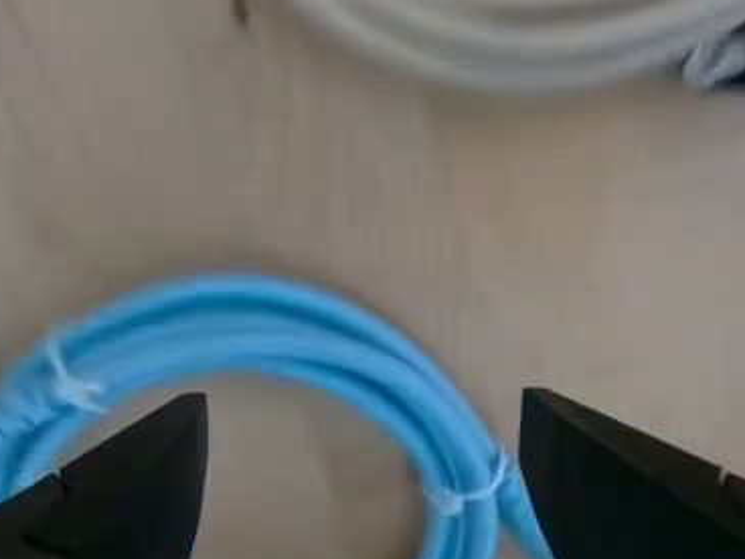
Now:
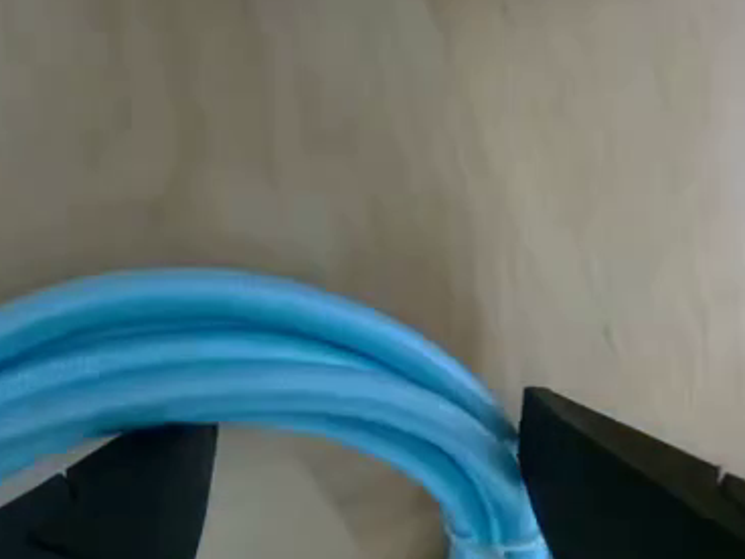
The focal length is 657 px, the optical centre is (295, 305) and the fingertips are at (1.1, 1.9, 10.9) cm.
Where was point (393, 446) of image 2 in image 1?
[383, 406]
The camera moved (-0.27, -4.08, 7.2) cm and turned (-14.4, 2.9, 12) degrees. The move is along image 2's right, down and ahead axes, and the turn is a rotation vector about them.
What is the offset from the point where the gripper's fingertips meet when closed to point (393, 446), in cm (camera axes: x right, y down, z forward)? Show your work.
Same point in image 1: (383, 406)
Lens distortion: small
Without the rotation = (383, 406) rotated by (14.4, -2.9, -12) degrees = (351, 224)
Parallax in y = 224 − 446 = -222 px
Pixels from centre = 224 − 305 = -81 px
Depth = (focal length × move down − pixels from centre × move ahead) ÷ parallax = (657 × (-4.08) − (-81) × 7.2) ÷ (-222) = (-2680.56 − (-583.2)) ÷ (-222) = -2097.36 ÷ (-222) = 9.4 cm
Right of the camera = (x − centre x) × depth ÷ focal length = (393 − 295) × 9.4 ÷ 657 = 1.4 cm
Down from the camera = (y − centre y) × depth ÷ focal length = (446 − 305) × 9.4 ÷ 657 = 2.0 cm
Offset = (right, down, depth) − fingertips = (1.4, 2.0, 9.4) − (1.1, 1.9, 10.9) = (0.3, 0.1, -1.5) cm
Between the fingers? yes
